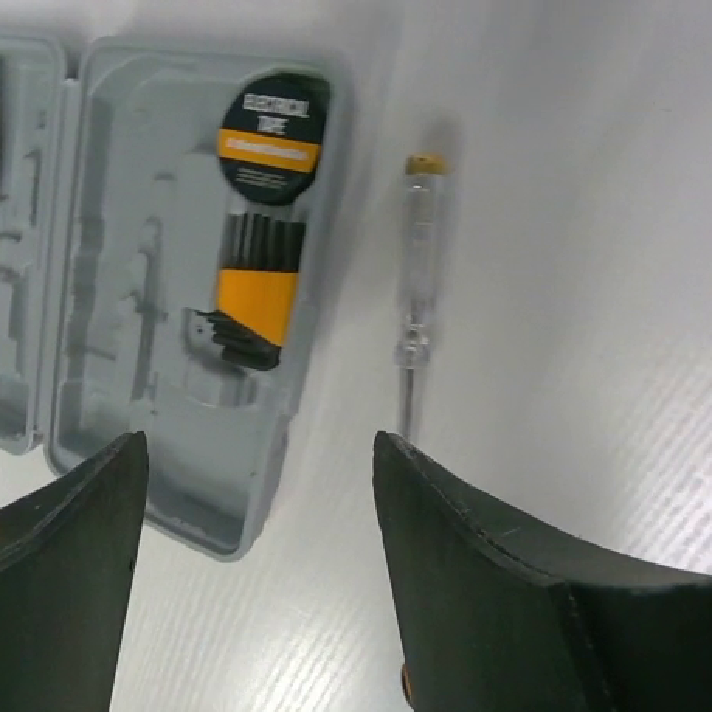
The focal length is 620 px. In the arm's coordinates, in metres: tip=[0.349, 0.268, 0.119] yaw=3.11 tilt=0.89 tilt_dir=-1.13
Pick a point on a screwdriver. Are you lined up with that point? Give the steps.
Screwdriver: pixel (427, 169)
Spot straight below the gripper: (405, 404)
Gap right in the image ≈ 0.008 m
Gap up in the image ≈ 0.087 m
Image right, in the arm's axes = (cos(yaw), sin(yaw)) = (cos(3.11), sin(3.11)) = (-1.000, 0.032)
Image up, in the arm's axes = (-sin(yaw), cos(yaw)) = (-0.032, -1.000)
Move = gap right × image right + gap up × image up = 0.008 × (-1.000, 0.032) + 0.087 × (-0.032, -1.000) = (-0.011, -0.087) m
Goal = tip + move = (0.349, 0.268) + (-0.011, -0.087) = (0.338, 0.181) m
Length of the move = √((-0.011)² + (-0.087)²) = 0.088 m
Lined up (within 0.02 m)? 0.088 ≥ 0.02, so no
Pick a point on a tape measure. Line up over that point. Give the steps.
Tape measure: pixel (272, 132)
Spot straight below the gripper: (405, 404)
Gap right in the image ≈ -0.041 m
Gap up in the image ≈ 0.102 m
Image right, in the arm's axes = (cos(yaw), sin(yaw)) = (cos(3.11), sin(3.11)) = (-1.000, 0.032)
Image up, in the arm's axes = (-sin(yaw), cos(yaw)) = (-0.032, -1.000)
Move = gap right × image right + gap up × image up = -0.041 × (-1.000, 0.032) + 0.102 × (-0.032, -1.000) = (0.038, -0.103) m
Goal = tip + move = (0.349, 0.268) + (0.038, -0.103) = (0.387, 0.165) m
Length of the move = √(0.038² + (-0.103)²) = 0.110 m
Lined up before the move (within 0.02 m)? 0.110 ≥ 0.02, so no
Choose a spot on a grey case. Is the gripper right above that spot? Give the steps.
Grey case: pixel (81, 337)
Spot straight below the gripper: (405, 404)
Gap right in the image ≈ -0.155 m
Gap up in the image ≈ 0.026 m
Image right, in the arm's axes = (cos(yaw), sin(yaw)) = (cos(3.11), sin(3.11)) = (-1.000, 0.032)
Image up, in the arm's axes = (-sin(yaw), cos(yaw)) = (-0.032, -1.000)
Move = gap right × image right + gap up × image up = -0.155 × (-1.000, 0.032) + 0.026 × (-0.032, -1.000) = (0.154, -0.031) m
Goal = tip + move = (0.349, 0.268) + (0.154, -0.031) = (0.503, 0.237) m
Length of the move = √(0.154² + (-0.031)²) = 0.157 m
Lined up (within 0.02 m)? 0.157 ≥ 0.02, so no
